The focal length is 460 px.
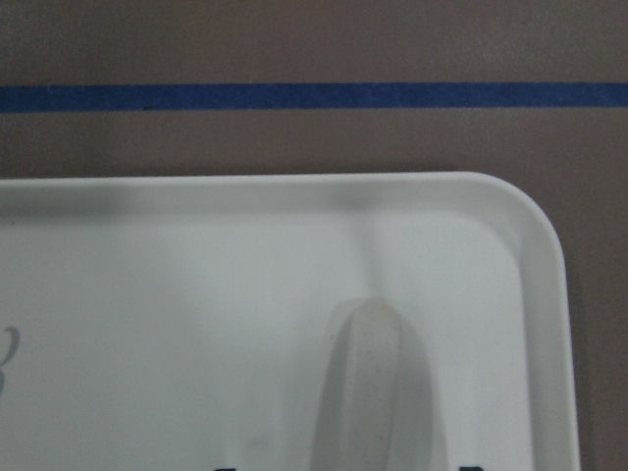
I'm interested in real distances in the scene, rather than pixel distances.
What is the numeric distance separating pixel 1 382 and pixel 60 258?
1.76 inches

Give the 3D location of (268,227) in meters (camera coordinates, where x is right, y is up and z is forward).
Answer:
(-0.016, 0.004, 0.162)

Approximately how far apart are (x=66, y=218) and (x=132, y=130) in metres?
0.039

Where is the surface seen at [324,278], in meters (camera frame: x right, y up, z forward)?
(0.003, -0.014, 0.161)

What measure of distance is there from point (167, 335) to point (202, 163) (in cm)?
6.2

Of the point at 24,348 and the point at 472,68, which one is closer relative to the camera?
the point at 24,348

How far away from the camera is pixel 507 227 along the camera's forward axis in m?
0.162

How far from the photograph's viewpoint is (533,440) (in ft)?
0.513

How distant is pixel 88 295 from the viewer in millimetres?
156

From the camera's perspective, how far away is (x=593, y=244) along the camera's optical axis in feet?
0.552

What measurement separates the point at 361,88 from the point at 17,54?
0.128 meters

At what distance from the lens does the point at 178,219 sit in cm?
16.0

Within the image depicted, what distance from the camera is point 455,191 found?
0.524ft

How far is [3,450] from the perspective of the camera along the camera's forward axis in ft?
0.489

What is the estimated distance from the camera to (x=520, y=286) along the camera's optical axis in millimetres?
163

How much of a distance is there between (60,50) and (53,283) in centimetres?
8.6

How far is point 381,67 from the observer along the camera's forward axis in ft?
0.568

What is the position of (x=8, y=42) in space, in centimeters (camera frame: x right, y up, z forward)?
(-11.4, 7.3, 16.8)

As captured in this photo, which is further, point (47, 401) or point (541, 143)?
point (541, 143)

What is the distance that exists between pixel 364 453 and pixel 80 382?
0.321 feet
